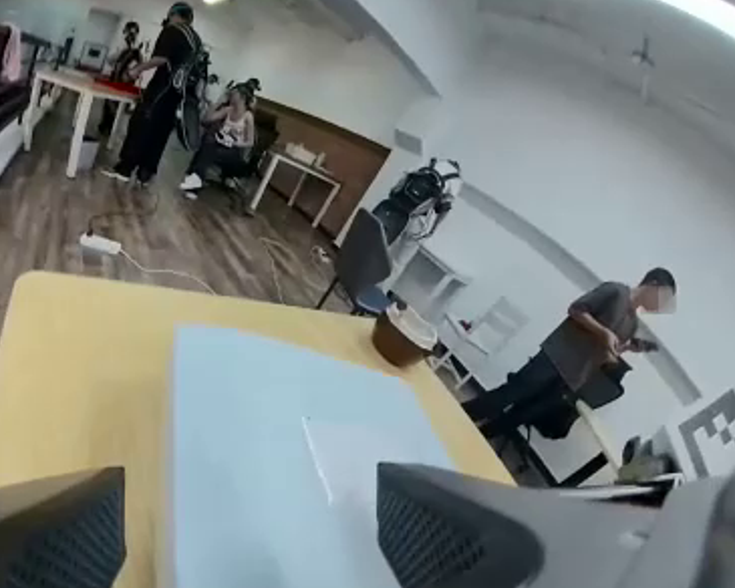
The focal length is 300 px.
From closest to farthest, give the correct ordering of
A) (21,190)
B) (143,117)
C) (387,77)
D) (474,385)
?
(21,190) → (143,117) → (474,385) → (387,77)

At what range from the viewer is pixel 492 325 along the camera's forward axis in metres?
2.611

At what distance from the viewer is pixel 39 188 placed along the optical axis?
1.295m

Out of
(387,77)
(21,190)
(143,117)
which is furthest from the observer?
(387,77)

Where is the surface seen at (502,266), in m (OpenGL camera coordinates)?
(1.396, 0.287, -3.237)

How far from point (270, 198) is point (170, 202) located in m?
2.500

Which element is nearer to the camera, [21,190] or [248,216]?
[21,190]

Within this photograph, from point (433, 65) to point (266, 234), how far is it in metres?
2.588

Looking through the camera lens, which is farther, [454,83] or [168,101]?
[454,83]

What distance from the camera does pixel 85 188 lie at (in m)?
1.663

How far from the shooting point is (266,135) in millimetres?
3491

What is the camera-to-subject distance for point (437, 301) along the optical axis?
3542 mm

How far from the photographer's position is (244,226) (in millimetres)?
2987

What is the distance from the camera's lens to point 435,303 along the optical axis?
3.545 m

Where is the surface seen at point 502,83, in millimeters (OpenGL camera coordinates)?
(1620, 2305, -3163)

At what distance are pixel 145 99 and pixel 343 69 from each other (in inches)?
144.79

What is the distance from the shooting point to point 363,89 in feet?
14.297

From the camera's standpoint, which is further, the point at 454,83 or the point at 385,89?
the point at 385,89

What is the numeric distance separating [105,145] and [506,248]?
4.733m

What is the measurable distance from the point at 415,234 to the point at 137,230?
232.0cm

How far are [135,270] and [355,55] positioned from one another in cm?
497.1

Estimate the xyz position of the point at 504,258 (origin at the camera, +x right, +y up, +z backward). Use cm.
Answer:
(141.7, 36.8, -323.2)

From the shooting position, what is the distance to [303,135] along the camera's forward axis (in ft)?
16.681
